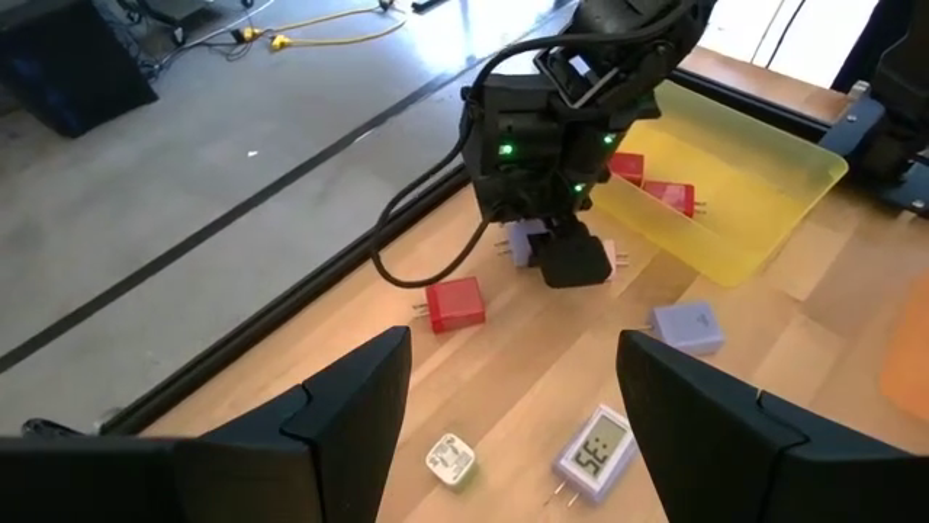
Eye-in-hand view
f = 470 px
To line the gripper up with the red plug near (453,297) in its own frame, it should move 27 mm to the left and 137 mm down.
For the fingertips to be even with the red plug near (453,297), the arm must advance 341 mm.
